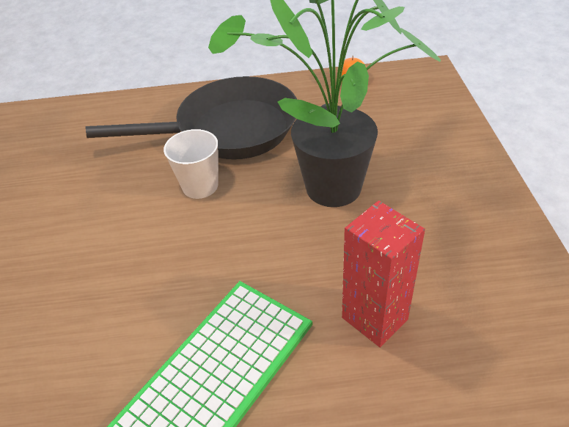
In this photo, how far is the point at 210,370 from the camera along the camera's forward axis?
2.325ft

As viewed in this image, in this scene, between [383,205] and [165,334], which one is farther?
[165,334]

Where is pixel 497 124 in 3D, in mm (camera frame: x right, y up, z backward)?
(891, 373, -2263)

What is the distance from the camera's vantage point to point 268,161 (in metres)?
1.017

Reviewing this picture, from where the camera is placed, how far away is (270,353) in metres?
0.720

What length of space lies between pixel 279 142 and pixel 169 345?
1.507 ft

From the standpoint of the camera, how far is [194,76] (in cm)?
265.9

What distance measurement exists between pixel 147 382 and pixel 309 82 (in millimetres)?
742

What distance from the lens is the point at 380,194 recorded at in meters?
0.939

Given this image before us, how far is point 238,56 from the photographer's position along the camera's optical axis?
9.089 feet

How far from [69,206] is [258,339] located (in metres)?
0.454

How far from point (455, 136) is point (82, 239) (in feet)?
2.311

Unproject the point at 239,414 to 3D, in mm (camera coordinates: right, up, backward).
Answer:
(-55, -247, -668)

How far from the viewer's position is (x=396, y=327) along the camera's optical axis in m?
0.741

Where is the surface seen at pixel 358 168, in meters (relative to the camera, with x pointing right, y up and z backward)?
(0.116, 0.071, -0.855)

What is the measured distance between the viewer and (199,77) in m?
2.652

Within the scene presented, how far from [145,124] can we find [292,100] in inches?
14.11

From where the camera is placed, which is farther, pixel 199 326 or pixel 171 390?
pixel 199 326

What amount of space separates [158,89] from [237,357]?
2.339 feet

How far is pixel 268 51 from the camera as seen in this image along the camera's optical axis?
2.783m
